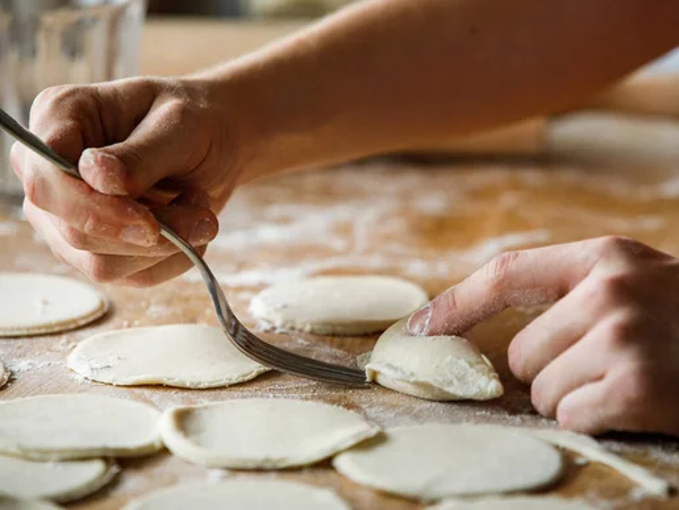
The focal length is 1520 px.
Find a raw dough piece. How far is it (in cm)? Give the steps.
Location: (452, 461)
Endpoints: (333, 461), (559, 459)
Size in pixels = sqrt((559 - 333)**2 + (461 - 459)**2) = 226 px
Physical size ~ 7.9 cm
Distance from the camera = focal length * physical size / size in pixels = 1520 * 7.9 / 226 = 53.1 cm
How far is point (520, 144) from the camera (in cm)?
105.1
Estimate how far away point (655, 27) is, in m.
0.761
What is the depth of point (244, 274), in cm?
74.8
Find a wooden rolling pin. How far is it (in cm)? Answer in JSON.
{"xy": [611, 102], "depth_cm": 105.4}
